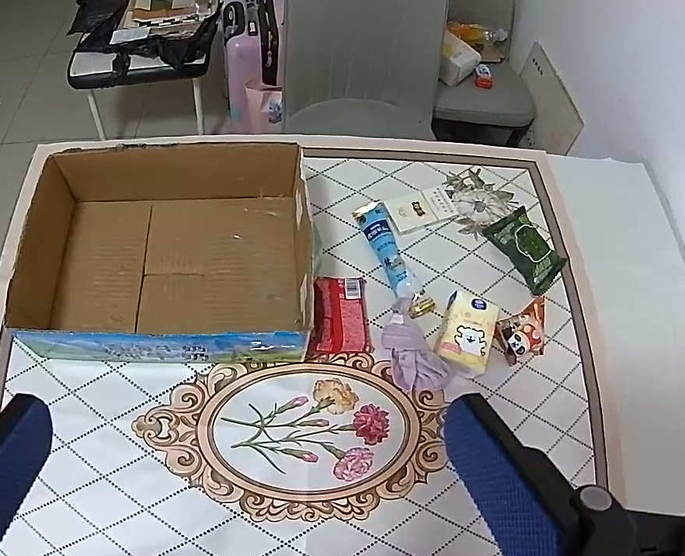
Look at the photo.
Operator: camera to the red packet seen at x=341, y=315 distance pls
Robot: approximately 59.5 cm
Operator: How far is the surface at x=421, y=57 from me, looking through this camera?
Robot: approximately 109.1 cm
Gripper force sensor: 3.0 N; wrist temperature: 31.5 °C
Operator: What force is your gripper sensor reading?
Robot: My gripper force sensor reads 3.0 N.
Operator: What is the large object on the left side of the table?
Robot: An open cardboard box
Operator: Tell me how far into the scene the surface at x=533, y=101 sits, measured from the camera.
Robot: approximately 135.1 cm
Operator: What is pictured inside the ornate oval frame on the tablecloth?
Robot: The oval frame contains a printed bunch of pink, red and yellowish flowers with green stems.
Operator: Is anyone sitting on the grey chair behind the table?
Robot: No, the grey chair behind the table is unoccupied.
